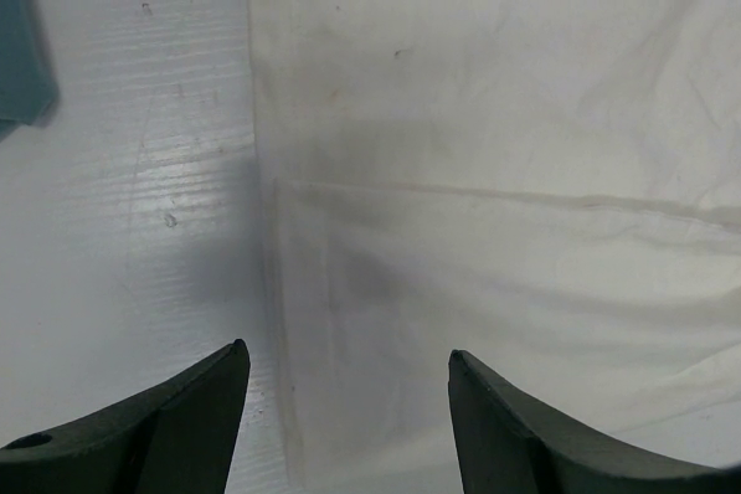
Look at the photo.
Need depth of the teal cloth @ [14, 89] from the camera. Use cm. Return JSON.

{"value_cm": 16.9}

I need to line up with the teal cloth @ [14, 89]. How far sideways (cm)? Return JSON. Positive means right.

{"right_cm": -12.0}

